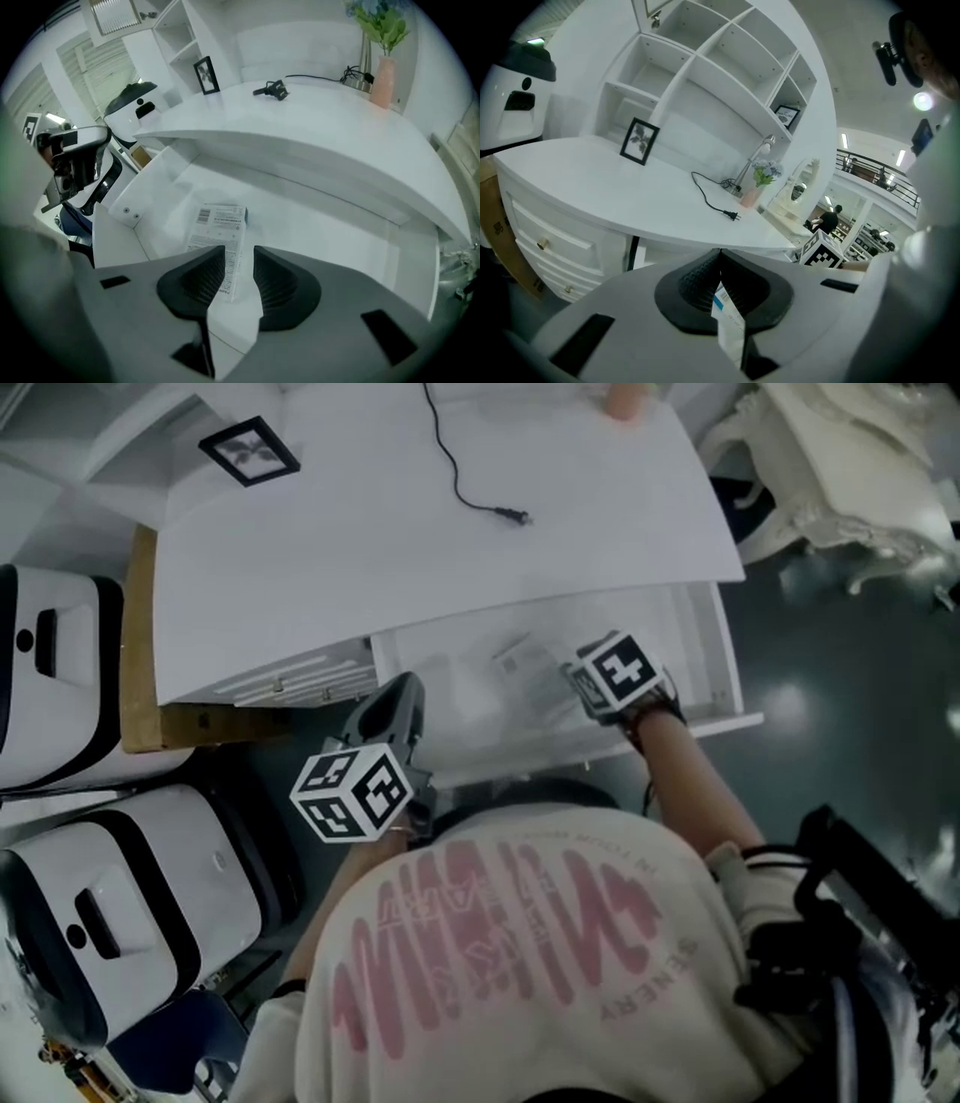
How far does point (701,240) sit from point (716,151) in inches? Answer in JSON. -> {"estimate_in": 25.3}
Point (708,158) is how far from the camera in inches? Answer in JSON. -> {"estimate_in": 28.8}
which one is more distant point (750,224) or point (617,184)
Answer in JSON. -> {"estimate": "point (750,224)"}
If you measured from the camera, how much farther would point (776,222) be than point (716,151) in inches? Answer in JSON. -> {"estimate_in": 8.3}
